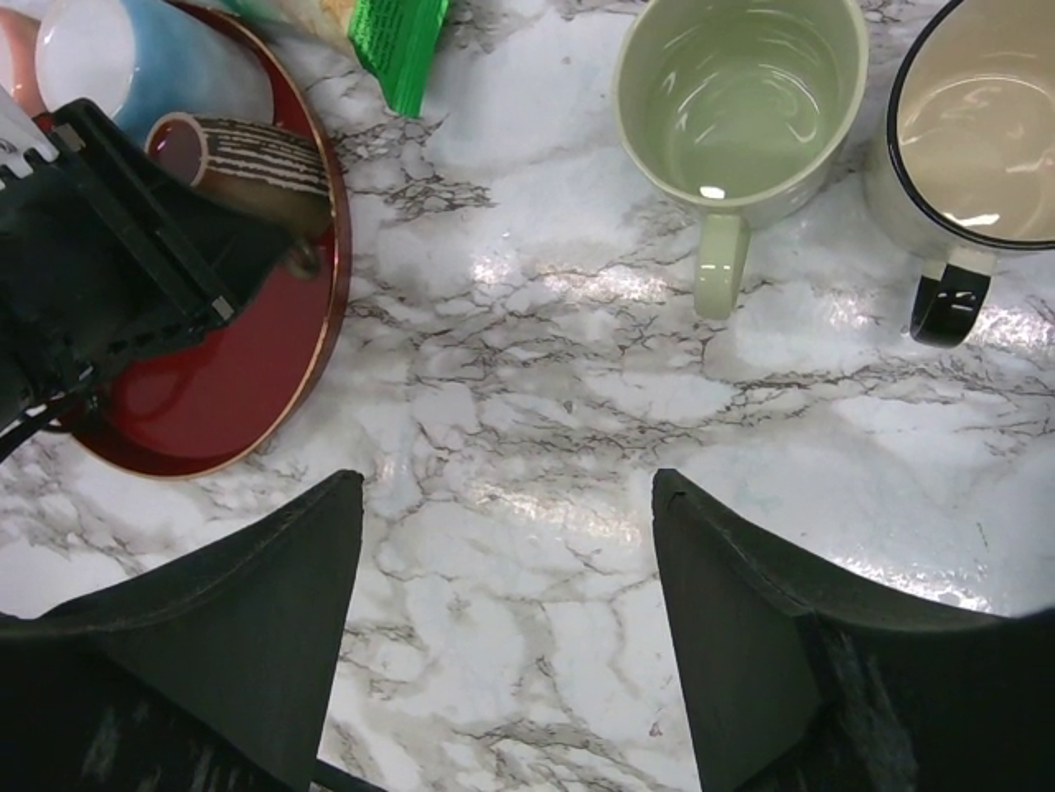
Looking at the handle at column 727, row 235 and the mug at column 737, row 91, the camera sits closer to the handle.
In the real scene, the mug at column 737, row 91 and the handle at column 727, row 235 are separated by 10.9 centimeters, point to point.
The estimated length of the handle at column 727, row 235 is 4.0 centimeters.
